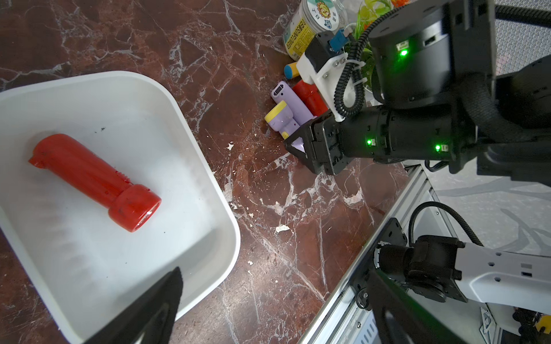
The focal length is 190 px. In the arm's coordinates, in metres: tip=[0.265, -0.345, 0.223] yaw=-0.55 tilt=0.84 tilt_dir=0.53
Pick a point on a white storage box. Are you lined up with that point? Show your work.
White storage box: pixel (90, 265)
Where the gripper would land if lowered straight down: (205, 243)
Error right in the image ~ -0.122 m
Error up in the image ~ -0.016 m
Image right, in the arm's axes = (cos(yaw), sin(yaw)) = (cos(-0.55), sin(-0.55)) = (0.853, -0.523)
Image up, in the arm's axes = (-sin(yaw), cos(yaw)) = (0.523, 0.853)
Move = error right * image right + error up * image up = -0.122 * (0.853, -0.523) + (-0.016) * (0.523, 0.853) = (-0.112, 0.050) m
Target = tip + move = (0.265, -0.345) + (-0.112, 0.050) = (0.153, -0.295) m
Length of the move = sqrt((-0.112)**2 + 0.050**2) = 0.123 m
Lined up (within 0.02 m)? 0.123 >= 0.02, so no
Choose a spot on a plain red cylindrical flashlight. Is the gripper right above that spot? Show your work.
Plain red cylindrical flashlight: pixel (60, 154)
Where the gripper would land if lowered straight down: (205, 243)
Error right in the image ~ -0.154 m
Error up in the image ~ 0.091 m
Image right, in the arm's axes = (cos(yaw), sin(yaw)) = (cos(-0.55), sin(-0.55)) = (0.853, -0.523)
Image up, in the arm's axes = (-sin(yaw), cos(yaw)) = (0.523, 0.853)
Move = error right * image right + error up * image up = -0.154 * (0.853, -0.523) + 0.091 * (0.523, 0.853) = (-0.084, 0.158) m
Target = tip + move = (0.265, -0.345) + (-0.084, 0.158) = (0.181, -0.187) m
Length of the move = sqrt((-0.084)**2 + 0.158**2) = 0.179 m
Lined up (within 0.02 m)? 0.179 >= 0.02, so no
